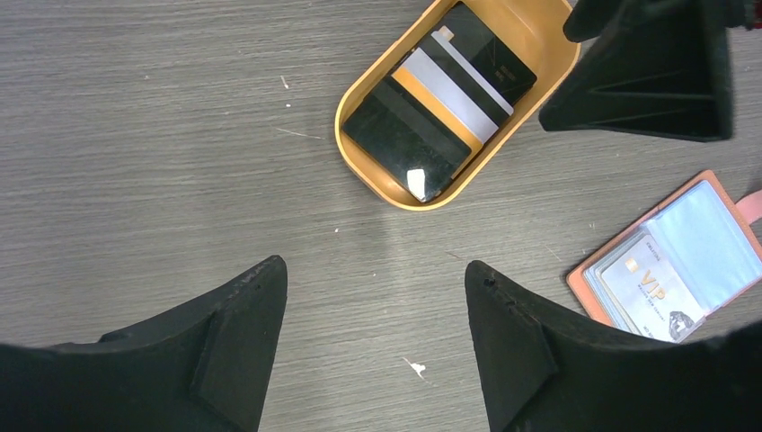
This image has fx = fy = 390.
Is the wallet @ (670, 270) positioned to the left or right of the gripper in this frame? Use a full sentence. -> The lateral correction needed for the wallet @ (670, 270) is to the right.
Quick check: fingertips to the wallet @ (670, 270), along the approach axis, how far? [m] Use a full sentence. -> Projected onto the approach axis, the distance from the fingertips to the wallet @ (670, 270) comes to 0.086 meters.
